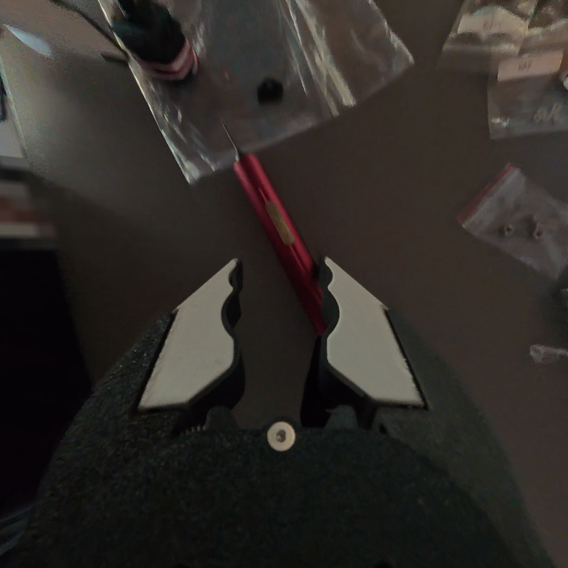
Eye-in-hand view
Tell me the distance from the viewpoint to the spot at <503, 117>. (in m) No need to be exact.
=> About 0.14 m.
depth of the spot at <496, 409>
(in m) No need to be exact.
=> About 0.14 m.
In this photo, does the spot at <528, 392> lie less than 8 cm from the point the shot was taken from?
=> No.
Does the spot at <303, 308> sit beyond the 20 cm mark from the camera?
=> No.
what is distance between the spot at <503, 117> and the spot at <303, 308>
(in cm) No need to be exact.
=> About 17 cm.
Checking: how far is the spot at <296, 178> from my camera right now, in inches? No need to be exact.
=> About 7 in.
